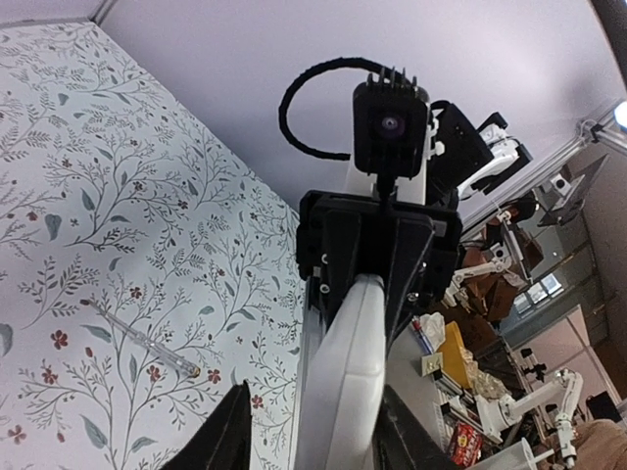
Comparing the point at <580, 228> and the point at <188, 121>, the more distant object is the point at <580, 228>.
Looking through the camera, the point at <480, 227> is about 80.2 cm away.
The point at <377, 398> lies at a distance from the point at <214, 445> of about 3.8 cm.
